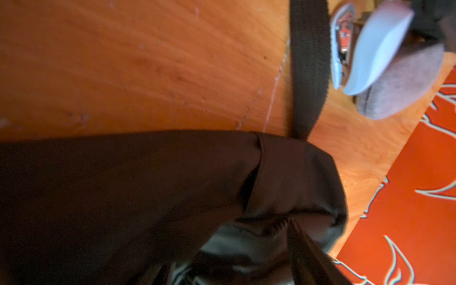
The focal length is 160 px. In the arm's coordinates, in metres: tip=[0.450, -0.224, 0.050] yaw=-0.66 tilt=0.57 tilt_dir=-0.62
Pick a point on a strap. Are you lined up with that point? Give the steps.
Strap: pixel (309, 62)
Going straight down, the gripper lands at: (223, 222)
Offset right in the picture ≈ 0.088 m
Offset up in the picture ≈ 0.084 m
Picture right, in the arm's axes = (cos(yaw), sin(yaw)) = (cos(-0.66), sin(-0.66)) = (0.790, -0.613)
Picture up, in the arm's axes = (-sin(yaw), cos(yaw)) = (0.613, 0.790)
Move = offset right × picture right + offset up × picture up = 0.088 × (0.790, -0.613) + 0.084 × (0.613, 0.790) = (0.121, 0.012) m
Goal = tip + move = (0.450, -0.224) + (0.121, 0.012) = (0.571, -0.212) m
Distance to move = √(0.121² + 0.012²) = 0.122 m
Lined up (within 0.02 m)? 0.122 ≥ 0.02, so no
